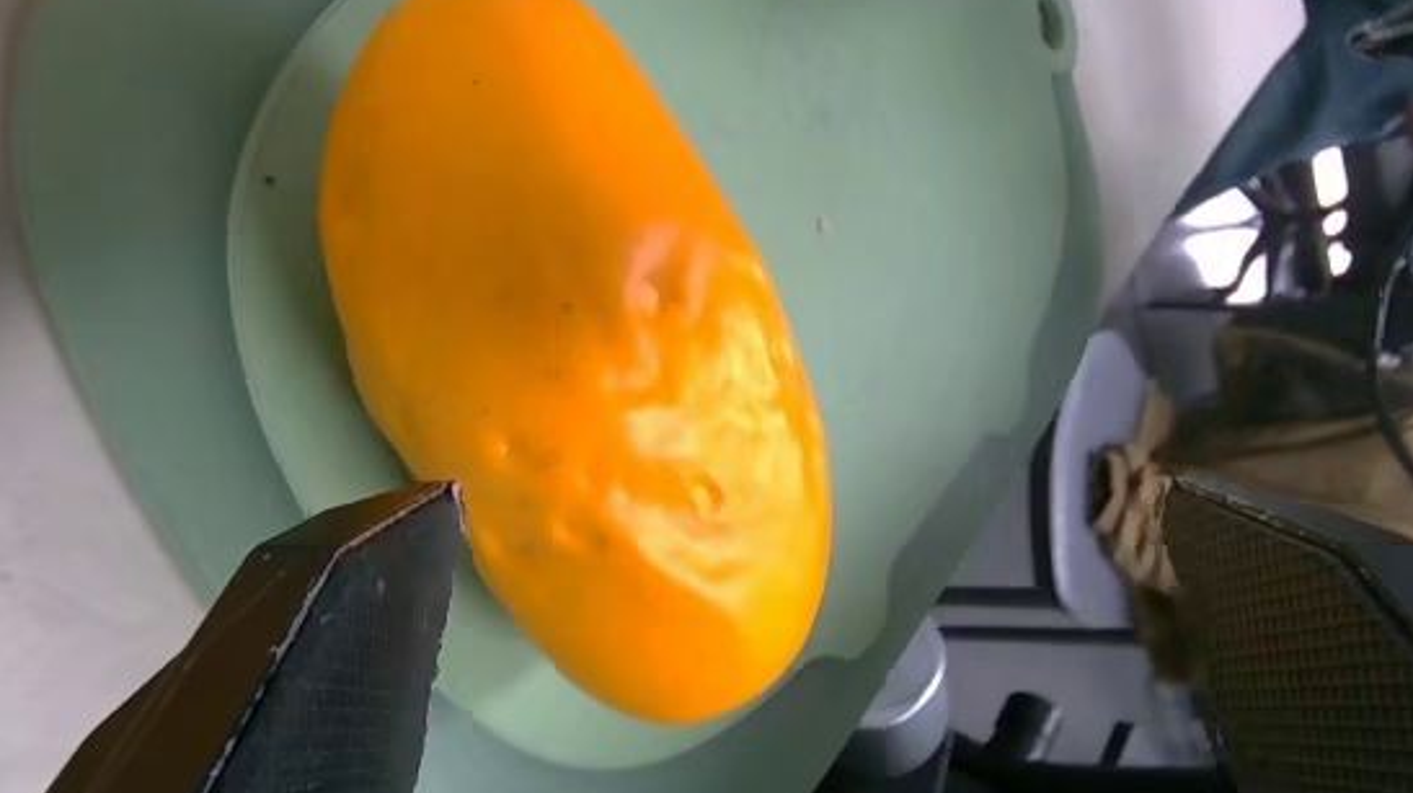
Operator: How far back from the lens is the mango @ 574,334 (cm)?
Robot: About 11.8 cm
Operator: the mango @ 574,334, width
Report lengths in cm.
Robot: About 5.5 cm
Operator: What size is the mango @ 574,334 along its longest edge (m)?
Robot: About 0.102 m
